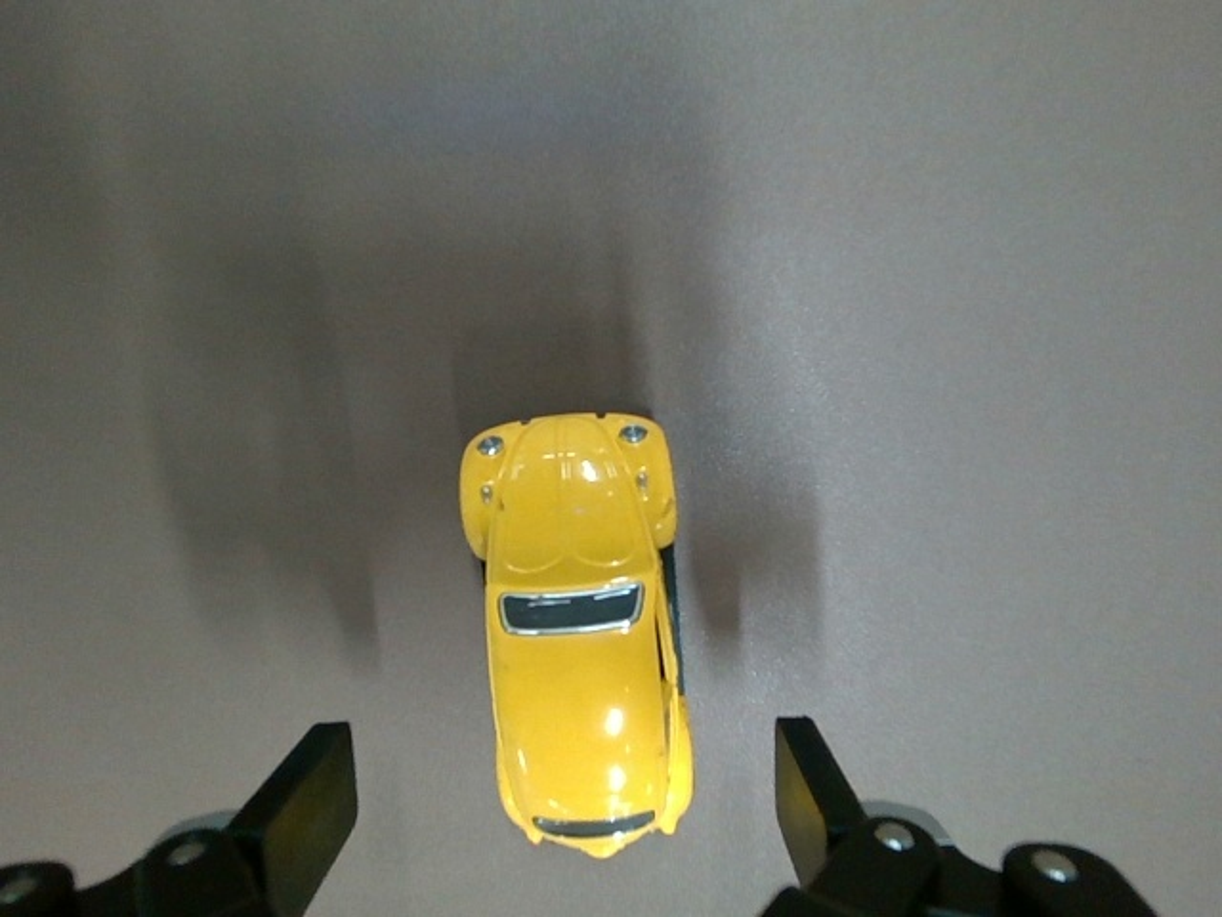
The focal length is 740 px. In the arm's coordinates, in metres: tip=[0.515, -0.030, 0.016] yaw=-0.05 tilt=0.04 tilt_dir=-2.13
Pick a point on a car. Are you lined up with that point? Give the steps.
Car: pixel (573, 652)
Spot straight below the gripper: (566, 730)
Error right in the image: about 0.003 m
Error up in the image: about 0.023 m
Image right, in the arm's axes = (cos(yaw), sin(yaw)) = (cos(-0.05), sin(-0.05)) = (0.999, -0.050)
Image up, in the arm's axes = (-sin(yaw), cos(yaw)) = (0.050, 0.999)
Move = error right * image right + error up * image up = 0.003 * (0.999, -0.050) + 0.023 * (0.050, 0.999) = (0.004, 0.023) m
New position = tip + move = (0.515, -0.030) + (0.004, 0.023) = (0.519, -0.007) m
Distance to move = sqrt(0.004^2 + 0.023^2) = 0.023 m
Lined up (within 0.02 m)? 0.023 >= 0.02, so no
